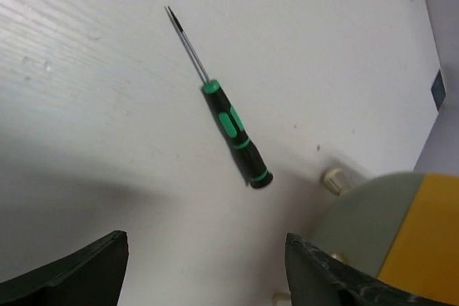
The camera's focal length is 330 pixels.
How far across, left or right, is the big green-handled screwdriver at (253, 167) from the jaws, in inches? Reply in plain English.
It's 1.3 inches to the right.
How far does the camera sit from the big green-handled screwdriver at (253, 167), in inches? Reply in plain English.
Around 9.8 inches.
